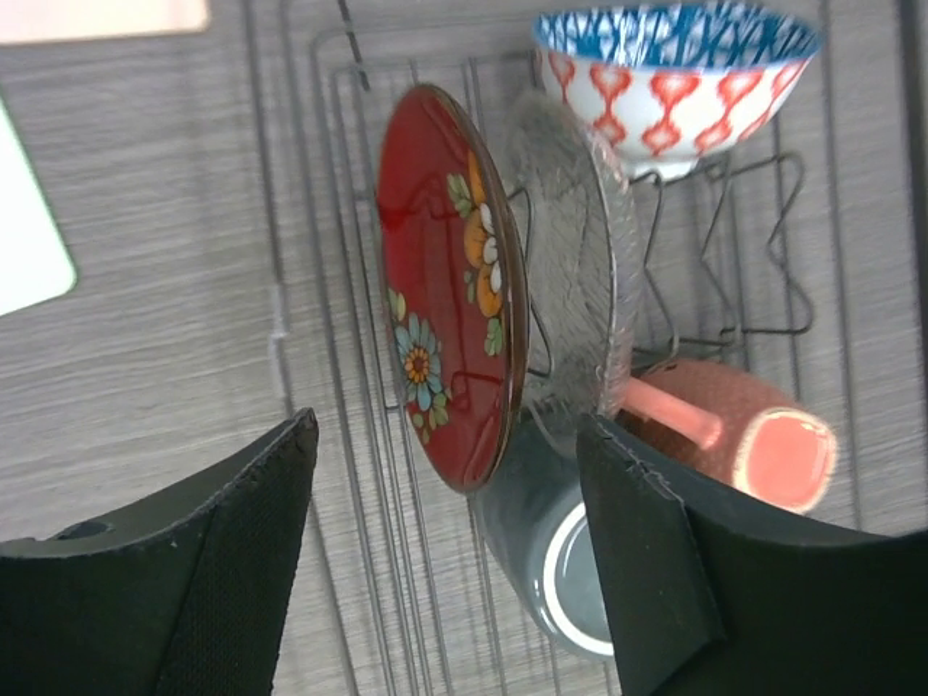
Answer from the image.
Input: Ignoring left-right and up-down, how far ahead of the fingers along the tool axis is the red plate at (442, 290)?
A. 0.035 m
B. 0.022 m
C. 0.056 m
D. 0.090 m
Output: D
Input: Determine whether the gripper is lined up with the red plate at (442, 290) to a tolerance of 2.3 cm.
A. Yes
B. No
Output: B
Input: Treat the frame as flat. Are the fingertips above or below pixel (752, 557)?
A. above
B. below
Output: A
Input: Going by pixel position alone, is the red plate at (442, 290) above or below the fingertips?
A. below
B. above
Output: B
